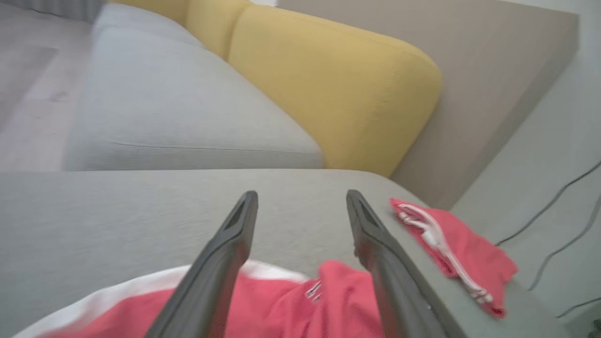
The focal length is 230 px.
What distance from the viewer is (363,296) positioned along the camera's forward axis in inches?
6.69

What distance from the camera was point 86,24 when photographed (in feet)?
7.208

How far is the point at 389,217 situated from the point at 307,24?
80.2cm

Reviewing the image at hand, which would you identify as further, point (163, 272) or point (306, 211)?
point (306, 211)

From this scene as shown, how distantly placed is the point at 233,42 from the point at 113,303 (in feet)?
4.887

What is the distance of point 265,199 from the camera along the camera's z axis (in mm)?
302

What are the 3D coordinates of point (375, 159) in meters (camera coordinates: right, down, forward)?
(0.247, -0.068, 0.753)

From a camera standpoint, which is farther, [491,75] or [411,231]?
[491,75]

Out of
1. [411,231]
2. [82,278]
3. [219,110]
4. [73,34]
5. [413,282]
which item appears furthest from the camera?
[73,34]

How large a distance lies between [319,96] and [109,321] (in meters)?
0.750

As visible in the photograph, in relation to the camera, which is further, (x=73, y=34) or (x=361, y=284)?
(x=73, y=34)

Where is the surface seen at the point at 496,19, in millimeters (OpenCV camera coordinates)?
(573, -469, 632)

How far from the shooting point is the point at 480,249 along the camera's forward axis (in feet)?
1.252

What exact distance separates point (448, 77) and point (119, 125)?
0.909m

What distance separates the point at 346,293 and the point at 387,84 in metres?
0.585

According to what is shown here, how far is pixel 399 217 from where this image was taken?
0.402m

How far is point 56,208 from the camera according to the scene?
0.625 ft

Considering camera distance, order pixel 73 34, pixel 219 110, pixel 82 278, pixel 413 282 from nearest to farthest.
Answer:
pixel 413 282
pixel 82 278
pixel 219 110
pixel 73 34

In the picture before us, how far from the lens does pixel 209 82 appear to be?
2.307ft

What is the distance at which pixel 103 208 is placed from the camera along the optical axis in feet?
0.681

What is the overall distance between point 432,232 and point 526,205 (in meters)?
0.762

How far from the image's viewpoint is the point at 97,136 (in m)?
0.373

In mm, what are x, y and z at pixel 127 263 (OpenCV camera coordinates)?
(-132, 63, 171)
